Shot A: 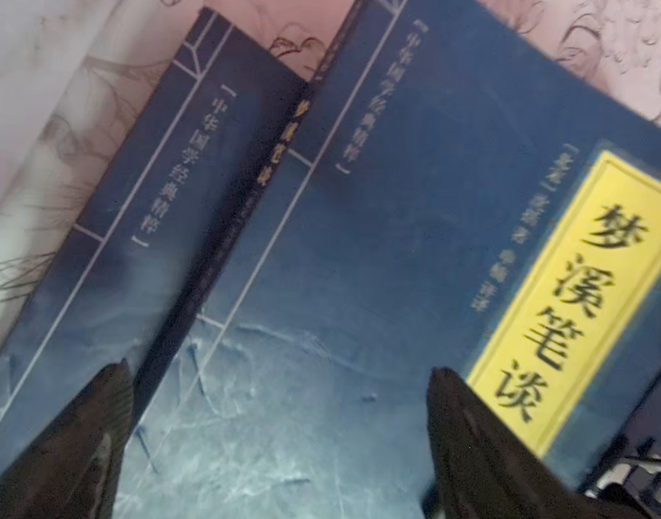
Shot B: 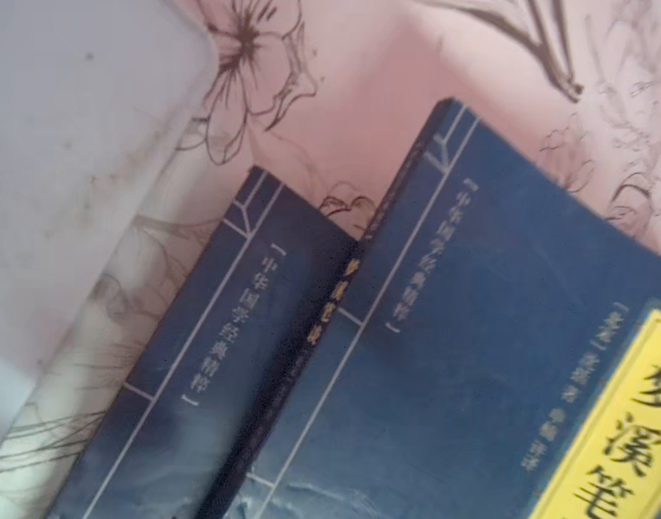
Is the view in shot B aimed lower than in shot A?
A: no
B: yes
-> A: no
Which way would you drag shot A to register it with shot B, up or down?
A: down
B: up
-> A: down
